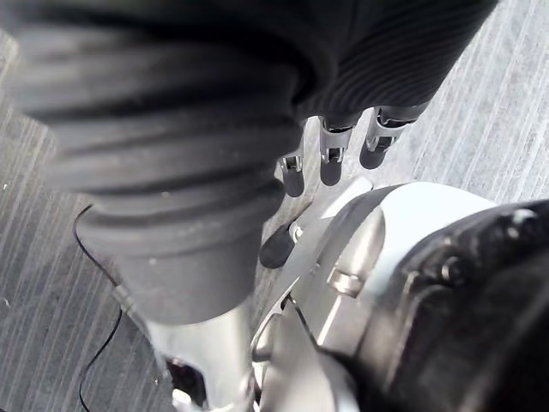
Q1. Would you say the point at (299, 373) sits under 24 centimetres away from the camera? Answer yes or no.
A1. Yes.

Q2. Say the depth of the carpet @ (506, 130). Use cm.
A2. 61.0 centimetres, roughly.

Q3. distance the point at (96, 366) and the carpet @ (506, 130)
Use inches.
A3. It comes to 45.5 inches.

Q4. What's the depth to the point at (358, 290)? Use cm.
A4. Estimated at 17.5 centimetres.

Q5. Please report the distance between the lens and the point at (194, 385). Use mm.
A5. I'd say 74 millimetres.

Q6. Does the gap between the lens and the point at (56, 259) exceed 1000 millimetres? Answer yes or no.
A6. No.

